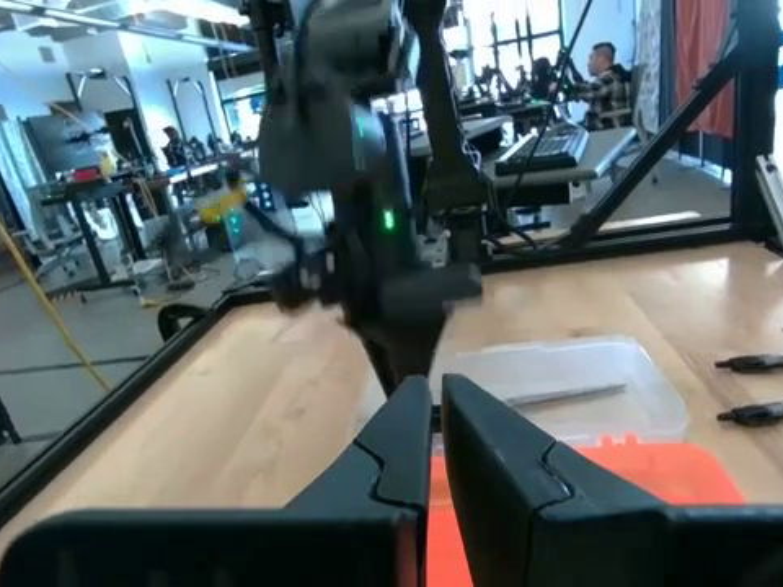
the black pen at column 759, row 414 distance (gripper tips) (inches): 14.0
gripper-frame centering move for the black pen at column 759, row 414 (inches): right by 9.8; down by 5.5
